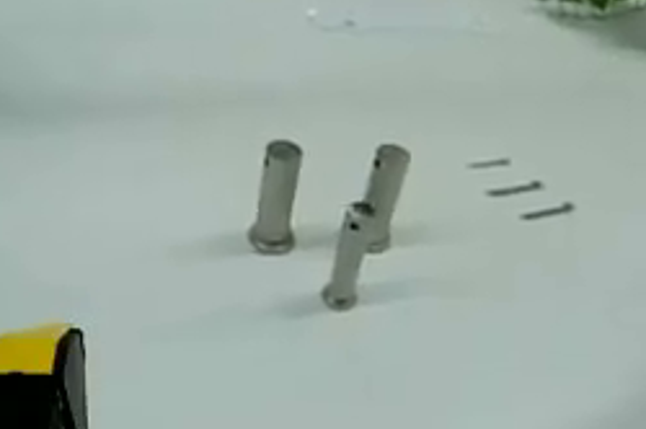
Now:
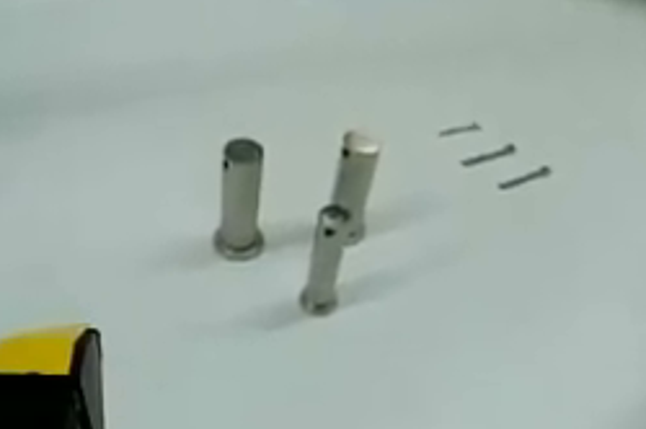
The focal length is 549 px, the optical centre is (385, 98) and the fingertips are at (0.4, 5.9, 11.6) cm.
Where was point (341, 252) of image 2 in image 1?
[364, 255]
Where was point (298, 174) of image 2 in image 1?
[332, 186]
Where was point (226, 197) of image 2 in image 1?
[264, 193]
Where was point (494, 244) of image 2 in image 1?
[515, 268]
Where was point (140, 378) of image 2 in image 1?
[157, 357]
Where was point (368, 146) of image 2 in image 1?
[399, 156]
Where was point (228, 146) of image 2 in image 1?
[270, 145]
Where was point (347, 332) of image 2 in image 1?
[368, 330]
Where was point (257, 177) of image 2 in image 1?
[294, 177]
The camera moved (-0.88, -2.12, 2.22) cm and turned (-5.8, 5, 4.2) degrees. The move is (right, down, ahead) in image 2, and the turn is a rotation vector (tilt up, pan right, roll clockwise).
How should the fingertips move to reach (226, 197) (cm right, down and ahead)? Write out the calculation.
In image 1: (264, 193)
Lens distortion: small
Corrected for the turn = (264, 193) rotated by (5.8, -5, -4.2) degrees = (220, 148)
Parallax in y = 148 - 197 = -49 px
Pixels from centre = 148 - 98 = 50 px
Depth = (focal length * move down - pixels from centre * move ahead) / parallax = (549 * (-2.12) - 50 * 2.22) / (-49) = (-1163.88 - 111) / (-49) = -1274.88 / (-49) = 26.0 cm
Right of the camera ~ -7.9 cm
Down from the camera ~ 4.9 cm
Offset = (right, down, depth) - fingertips = (-7.9, 4.9, 26.0) - (0.4, 5.9, 11.6) = (-8.3, -1.0, 14.4) cm
Between the fingers? no
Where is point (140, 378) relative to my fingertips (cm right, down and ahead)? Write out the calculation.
In image 1: (157, 357)
Lens distortion: too large to triangulate
Depth by eye ~ 19.7 cm
Right of the camera ~ -10.6 cm
Down from the camera ~ 12.1 cm
Offset = (right, down, depth) - fingertips = (-10.6, 12.1, 19.7) - (0.4, 5.9, 11.6) = (-11.0, 6.2, 8.1) cm
Between the fingers? no
